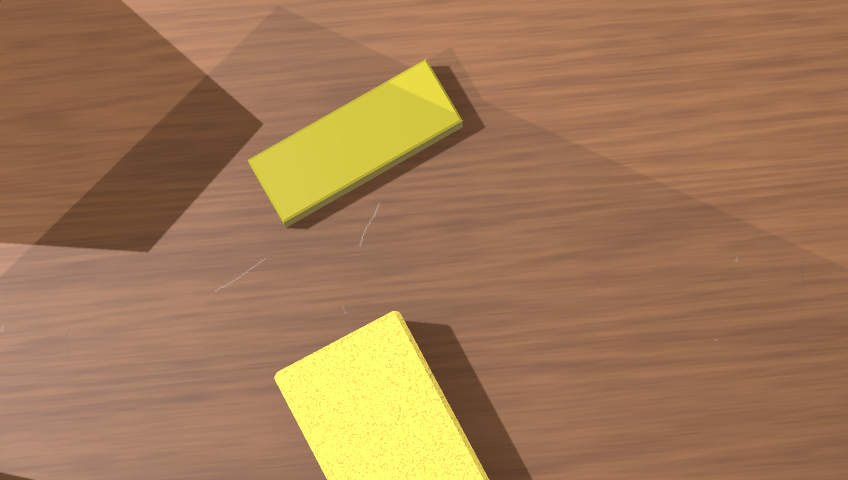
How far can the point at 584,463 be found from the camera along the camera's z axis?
3.359 feet

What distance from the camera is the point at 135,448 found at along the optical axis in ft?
3.37

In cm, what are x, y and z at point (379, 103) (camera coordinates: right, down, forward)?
(-1.8, -5.6, 103.0)

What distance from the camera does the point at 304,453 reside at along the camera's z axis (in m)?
1.02

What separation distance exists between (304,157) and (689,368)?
17.9 centimetres

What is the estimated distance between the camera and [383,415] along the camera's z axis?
3.258 ft

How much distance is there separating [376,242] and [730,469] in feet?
0.56

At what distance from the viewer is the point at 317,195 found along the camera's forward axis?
1024mm

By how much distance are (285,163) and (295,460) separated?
0.12 m

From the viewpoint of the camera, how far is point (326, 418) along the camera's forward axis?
39.10 inches

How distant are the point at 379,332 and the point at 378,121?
9.0 cm

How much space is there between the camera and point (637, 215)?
1039mm

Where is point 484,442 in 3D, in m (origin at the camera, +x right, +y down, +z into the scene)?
(0.025, 0.082, 1.025)

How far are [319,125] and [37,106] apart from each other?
0.12 meters

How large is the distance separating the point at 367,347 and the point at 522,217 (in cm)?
9.2

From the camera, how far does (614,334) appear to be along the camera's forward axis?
103.1 centimetres

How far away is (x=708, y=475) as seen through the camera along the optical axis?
3.356ft

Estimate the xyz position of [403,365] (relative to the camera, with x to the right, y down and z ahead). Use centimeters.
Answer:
(-0.8, 5.0, 99.6)
